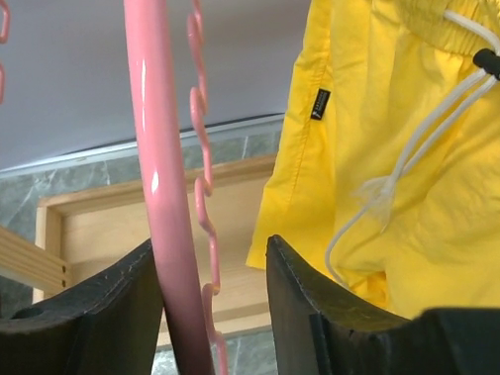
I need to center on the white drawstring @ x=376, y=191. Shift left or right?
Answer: right
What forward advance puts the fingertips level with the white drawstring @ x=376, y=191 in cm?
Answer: 10.2
